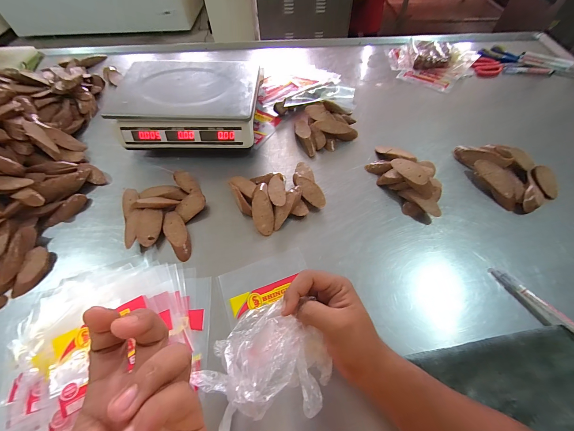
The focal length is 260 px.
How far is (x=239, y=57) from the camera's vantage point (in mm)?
924

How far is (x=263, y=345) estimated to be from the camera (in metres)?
0.274

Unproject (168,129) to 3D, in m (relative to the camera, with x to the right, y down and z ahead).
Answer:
(-0.268, -0.195, 0.580)

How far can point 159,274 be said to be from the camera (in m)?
0.446

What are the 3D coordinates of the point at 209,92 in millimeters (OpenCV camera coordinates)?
(-180, -288, 598)

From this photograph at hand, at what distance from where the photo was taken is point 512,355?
36.4cm

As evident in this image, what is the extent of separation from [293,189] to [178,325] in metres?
0.318

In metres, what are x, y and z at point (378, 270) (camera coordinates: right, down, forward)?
(0.161, 0.097, 0.451)

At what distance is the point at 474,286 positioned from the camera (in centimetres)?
43.8

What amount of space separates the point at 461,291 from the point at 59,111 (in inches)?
39.98

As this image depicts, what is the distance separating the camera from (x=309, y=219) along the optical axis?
1.665 ft

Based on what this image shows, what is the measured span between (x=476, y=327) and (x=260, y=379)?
1.200ft

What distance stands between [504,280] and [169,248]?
23.28 inches

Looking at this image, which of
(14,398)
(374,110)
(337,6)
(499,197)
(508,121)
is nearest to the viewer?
(14,398)

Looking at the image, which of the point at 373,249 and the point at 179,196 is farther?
the point at 179,196

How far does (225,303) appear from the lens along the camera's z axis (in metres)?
0.428

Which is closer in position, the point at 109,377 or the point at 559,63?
the point at 109,377

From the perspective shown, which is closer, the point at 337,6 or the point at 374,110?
the point at 374,110

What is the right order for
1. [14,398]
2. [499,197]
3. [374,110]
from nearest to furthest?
1. [14,398]
2. [499,197]
3. [374,110]

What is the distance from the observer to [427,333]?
0.394 metres

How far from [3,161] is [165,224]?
36.3cm

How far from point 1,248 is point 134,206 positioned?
0.226 metres

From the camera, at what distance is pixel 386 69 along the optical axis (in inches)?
31.17
